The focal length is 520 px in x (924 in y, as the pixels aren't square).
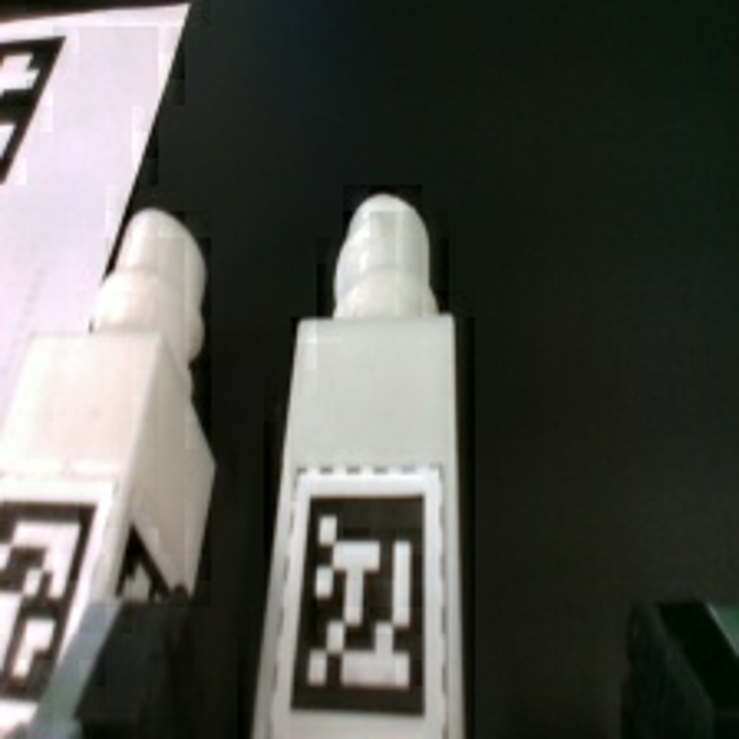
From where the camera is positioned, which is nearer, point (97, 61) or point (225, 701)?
point (225, 701)

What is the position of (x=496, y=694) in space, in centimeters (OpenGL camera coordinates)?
(2.4, -3.7, -10.5)

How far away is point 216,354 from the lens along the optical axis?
0.143 meters

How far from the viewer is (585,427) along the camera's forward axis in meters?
0.124

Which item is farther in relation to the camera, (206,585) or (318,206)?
(318,206)

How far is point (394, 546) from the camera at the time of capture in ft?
0.273

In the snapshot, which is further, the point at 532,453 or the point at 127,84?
the point at 127,84

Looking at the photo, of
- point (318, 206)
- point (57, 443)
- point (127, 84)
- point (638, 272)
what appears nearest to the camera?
point (57, 443)

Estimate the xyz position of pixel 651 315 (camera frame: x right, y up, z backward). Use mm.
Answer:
(71, 7, -133)

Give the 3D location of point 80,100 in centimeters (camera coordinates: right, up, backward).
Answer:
(-10.8, 5.4, -19.2)

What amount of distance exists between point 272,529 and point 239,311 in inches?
1.65

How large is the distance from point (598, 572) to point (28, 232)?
177mm

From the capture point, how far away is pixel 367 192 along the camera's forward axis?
6.31 inches

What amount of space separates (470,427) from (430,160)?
2.25 inches

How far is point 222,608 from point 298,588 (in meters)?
0.043

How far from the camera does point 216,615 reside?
0.383 ft

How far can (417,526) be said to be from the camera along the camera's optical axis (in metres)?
0.084

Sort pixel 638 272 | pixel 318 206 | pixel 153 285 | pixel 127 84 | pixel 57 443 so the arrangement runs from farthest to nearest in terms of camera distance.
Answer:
1. pixel 127 84
2. pixel 318 206
3. pixel 638 272
4. pixel 153 285
5. pixel 57 443

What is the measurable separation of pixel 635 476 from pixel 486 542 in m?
0.035

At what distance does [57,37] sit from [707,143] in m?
0.234

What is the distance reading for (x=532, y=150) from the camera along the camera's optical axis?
16.0cm

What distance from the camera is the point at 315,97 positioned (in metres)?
0.179

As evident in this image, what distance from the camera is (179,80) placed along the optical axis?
7.49 inches
